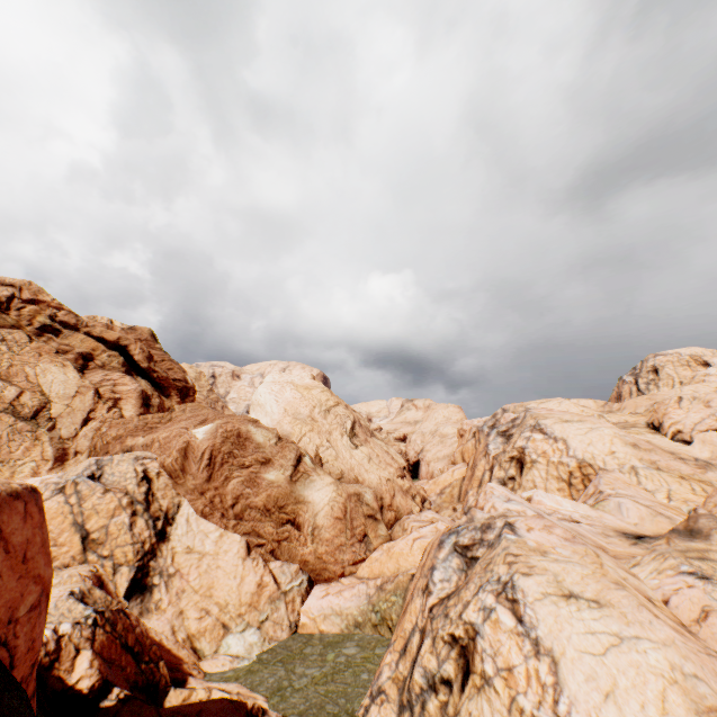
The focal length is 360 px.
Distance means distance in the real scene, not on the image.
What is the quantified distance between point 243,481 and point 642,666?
77.9 ft

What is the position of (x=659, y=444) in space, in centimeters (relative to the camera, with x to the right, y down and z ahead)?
(3098, 896, 3712)

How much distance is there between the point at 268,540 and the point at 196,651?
293 inches

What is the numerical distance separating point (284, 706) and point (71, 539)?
15.6 m

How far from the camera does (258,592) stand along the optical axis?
22.8 m

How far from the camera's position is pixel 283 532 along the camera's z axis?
26281 mm

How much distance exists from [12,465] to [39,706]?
2464 centimetres

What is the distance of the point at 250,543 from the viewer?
1014 inches

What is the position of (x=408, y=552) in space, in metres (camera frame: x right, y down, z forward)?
(3.63, 14.29, 26.32)

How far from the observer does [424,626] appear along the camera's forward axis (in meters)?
13.8

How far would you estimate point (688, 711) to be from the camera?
8754mm

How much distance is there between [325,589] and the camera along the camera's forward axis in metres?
25.4

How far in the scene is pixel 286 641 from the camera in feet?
70.2

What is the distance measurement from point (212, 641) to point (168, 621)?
266 centimetres

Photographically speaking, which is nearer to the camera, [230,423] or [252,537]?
[252,537]

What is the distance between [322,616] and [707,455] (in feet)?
130

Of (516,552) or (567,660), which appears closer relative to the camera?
(567,660)

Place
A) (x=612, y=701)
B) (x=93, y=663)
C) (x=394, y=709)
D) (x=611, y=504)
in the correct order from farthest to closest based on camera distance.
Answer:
(x=611, y=504)
(x=394, y=709)
(x=93, y=663)
(x=612, y=701)

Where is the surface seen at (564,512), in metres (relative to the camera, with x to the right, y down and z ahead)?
(13.13, 9.92, 22.92)

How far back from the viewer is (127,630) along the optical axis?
568 inches

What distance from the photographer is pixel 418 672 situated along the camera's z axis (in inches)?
503

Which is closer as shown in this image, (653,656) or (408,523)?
(653,656)

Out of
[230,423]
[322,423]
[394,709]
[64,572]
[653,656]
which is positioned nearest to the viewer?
[653,656]
